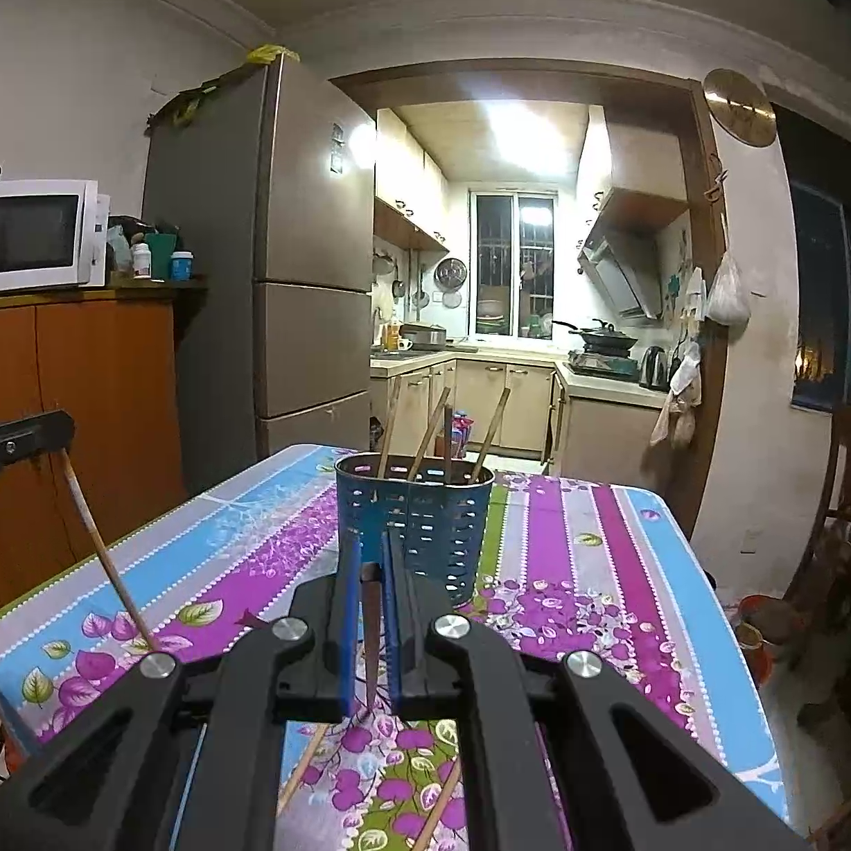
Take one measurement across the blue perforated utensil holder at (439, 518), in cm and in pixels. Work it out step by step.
Real size ≈ 14.3 cm
Edges: (338, 512), (482, 537)
Size in pixels = √((482 - 338)² + (537 - 512)²) = 146 px
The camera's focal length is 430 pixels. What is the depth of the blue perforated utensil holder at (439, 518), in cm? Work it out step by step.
Distance from the camera = focal length · real size / size in pixels = 430 · 14.3 / 146 = 42.1 cm
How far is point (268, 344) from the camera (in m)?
1.023
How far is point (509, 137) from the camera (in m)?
2.185
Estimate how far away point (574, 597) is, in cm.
42.1
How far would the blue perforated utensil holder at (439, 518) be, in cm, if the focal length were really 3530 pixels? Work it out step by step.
Distance from the camera = focal length · real size / size in pixels = 3530 · 14.3 / 146 = 345.7 cm
